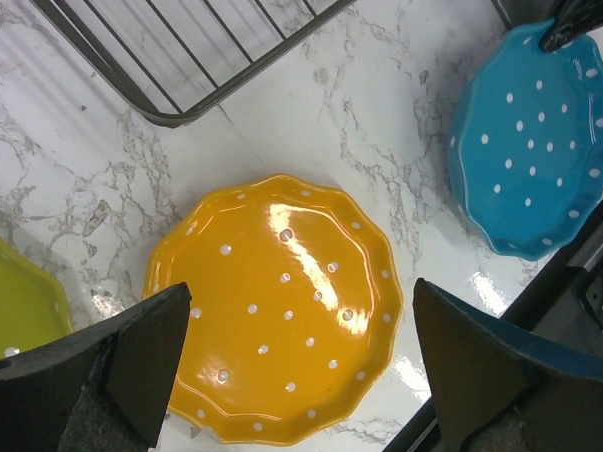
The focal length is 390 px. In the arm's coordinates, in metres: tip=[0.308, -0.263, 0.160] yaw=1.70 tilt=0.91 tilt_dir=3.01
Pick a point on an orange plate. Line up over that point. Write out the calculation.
Orange plate: at (278, 310)
Spot straight below the gripper: (241, 264)
Offset right in the picture: about 0.028 m
Offset up in the picture: about -0.035 m
Picture right, in the arm's axes = (cos(yaw), sin(yaw)) = (cos(1.70), sin(1.70)) = (-0.129, 0.992)
Picture up, in the arm's axes = (-sin(yaw), cos(yaw)) = (-0.992, -0.129)
Move = offset right * picture right + offset up * picture up = 0.028 * (-0.129, 0.992) + (-0.035) * (-0.992, -0.129) = (0.031, 0.032) m
New position = tip + move = (0.308, -0.263) + (0.031, 0.032) = (0.339, -0.231) m
Length of the move = sqrt(0.031^2 + 0.032^2) = 0.045 m
Already lined up (within 0.02 m)? 0.045 >= 0.02, so no
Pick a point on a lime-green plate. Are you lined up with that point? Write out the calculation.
Lime-green plate: at (8, 300)
Spot straight below the gripper: (241, 264)
Offset right in the picture: about -0.142 m
Offset up in the picture: about -0.018 m
Picture right, in the arm's axes = (cos(yaw), sin(yaw)) = (cos(1.70), sin(1.70)) = (-0.129, 0.992)
Picture up, in the arm's axes = (-sin(yaw), cos(yaw)) = (-0.992, -0.129)
Move = offset right * picture right + offset up * picture up = -0.142 * (-0.129, 0.992) + (-0.018) * (-0.992, -0.129) = (0.036, -0.139) m
New position = tip + move = (0.308, -0.263) + (0.036, -0.139) = (0.344, -0.402) m
Length of the move = sqrt(0.036^2 + (-0.139)^2) = 0.144 m
Lined up (within 0.02 m)? 0.144 >= 0.02, so no
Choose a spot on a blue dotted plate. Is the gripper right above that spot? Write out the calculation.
Blue dotted plate: at (533, 150)
Spot straight below the gripper: (241, 264)
Offset right in the picture: about 0.258 m
Offset up in the picture: about 0.095 m
Picture right, in the arm's axes = (cos(yaw), sin(yaw)) = (cos(1.70), sin(1.70)) = (-0.129, 0.992)
Picture up, in the arm's axes = (-sin(yaw), cos(yaw)) = (-0.992, -0.129)
Move = offset right * picture right + offset up * picture up = 0.258 * (-0.129, 0.992) + 0.095 * (-0.992, -0.129) = (-0.128, 0.244) m
New position = tip + move = (0.308, -0.263) + (-0.128, 0.244) = (0.180, -0.019) m
Length of the move = sqrt((-0.128)^2 + 0.244^2) = 0.276 m
Lined up (within 0.02 m)? 0.276 >= 0.02, so no
